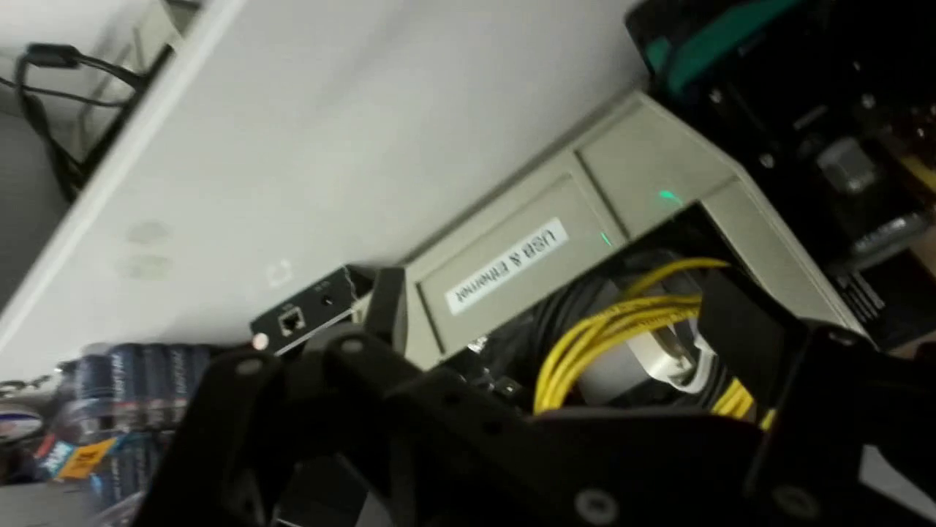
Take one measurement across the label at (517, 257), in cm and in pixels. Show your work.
True span ≈ 6.6 cm
Endpoints: (447, 304), (563, 228)
Apparent span = √((563 - 447)² + (304 - 228)²) = 139 px
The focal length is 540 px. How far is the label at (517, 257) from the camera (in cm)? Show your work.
Depth = focal length · true span / apparent span = 540 · 6.6 / 139 = 25.6 cm
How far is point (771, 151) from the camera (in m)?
0.235
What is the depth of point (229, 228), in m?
0.260
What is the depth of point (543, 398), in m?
0.301
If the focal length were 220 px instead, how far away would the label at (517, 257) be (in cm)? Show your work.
Depth = focal length · true span / apparent span = 220 · 6.6 / 139 = 10.4 cm
